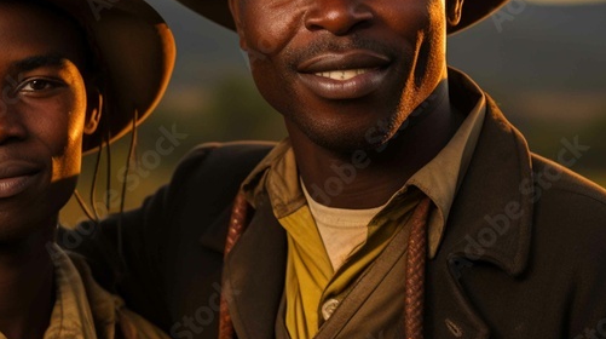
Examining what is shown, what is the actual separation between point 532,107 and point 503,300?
2069 centimetres

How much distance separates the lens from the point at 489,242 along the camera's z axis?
293cm

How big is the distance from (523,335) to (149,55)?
136 cm

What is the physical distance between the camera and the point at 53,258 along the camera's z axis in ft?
10.9

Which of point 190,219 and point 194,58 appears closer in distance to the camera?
point 190,219

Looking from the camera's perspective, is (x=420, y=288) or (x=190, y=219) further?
(x=190, y=219)

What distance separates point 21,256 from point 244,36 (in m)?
0.85

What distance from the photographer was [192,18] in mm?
31458

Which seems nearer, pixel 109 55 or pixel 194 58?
pixel 109 55

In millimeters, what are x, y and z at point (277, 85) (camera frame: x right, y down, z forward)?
(-67, -222, 3049)

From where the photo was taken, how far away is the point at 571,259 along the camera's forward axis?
113 inches

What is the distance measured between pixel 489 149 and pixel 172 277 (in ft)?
3.56

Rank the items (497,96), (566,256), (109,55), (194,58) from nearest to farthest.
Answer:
(566,256), (109,55), (497,96), (194,58)

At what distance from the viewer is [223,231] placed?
3468mm

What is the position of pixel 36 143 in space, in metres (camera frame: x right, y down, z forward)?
(-0.69, -0.07, 2.97)

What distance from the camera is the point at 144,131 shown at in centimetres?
2012

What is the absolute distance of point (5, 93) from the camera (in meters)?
2.95

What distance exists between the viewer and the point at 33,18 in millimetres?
3044

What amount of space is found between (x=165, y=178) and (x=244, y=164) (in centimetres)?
1487

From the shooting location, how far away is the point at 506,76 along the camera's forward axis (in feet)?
83.8

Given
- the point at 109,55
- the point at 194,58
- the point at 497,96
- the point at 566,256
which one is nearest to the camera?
the point at 566,256

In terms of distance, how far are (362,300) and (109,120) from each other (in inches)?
42.7

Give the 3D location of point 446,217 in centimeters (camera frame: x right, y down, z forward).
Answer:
(37, 12, 302)
